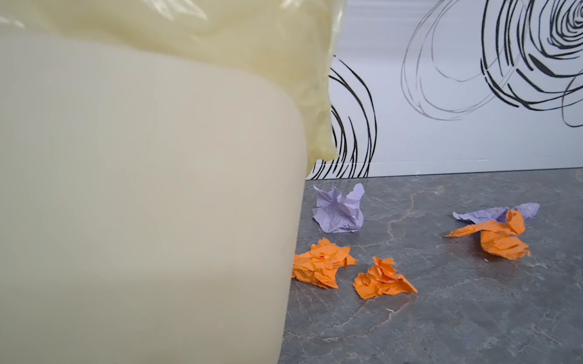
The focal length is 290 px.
> Checking: how far is the surface at (195, 185) from my camera right now?
A: 23 millimeters
B: 47 millimeters
C: 98 millimeters
C: 98 millimeters
> The surface at (336, 257) is how far from the camera?
A: 626 millimeters
B: 1233 millimeters
C: 318 millimeters
D: 2427 millimeters
C: 318 millimeters
> Pick the nearer of the surface at (207, 266) and the surface at (117, 152).
A: the surface at (207, 266)
B: the surface at (117, 152)
B: the surface at (117, 152)
> Does the surface at (286, 134) lie farther from the camera than the surface at (103, 61)?
A: Yes
B: No
A: Yes
> The surface at (310, 113) is how far from the camera?
A: 37 millimeters
B: 118 millimeters
C: 66 millimeters
D: 21 millimeters
B: 118 millimeters
> How far apart are the surface at (195, 185) and the surface at (286, 134) in real space, point to point?
A: 38 millimeters
B: 18 millimeters
C: 78 millimeters
A: 38 millimeters
> Q: distance between the surface at (103, 61) and the surface at (207, 266)?
A: 24 millimeters
B: 43 millimeters
C: 76 millimeters
D: 135 millimeters
C: 76 millimeters
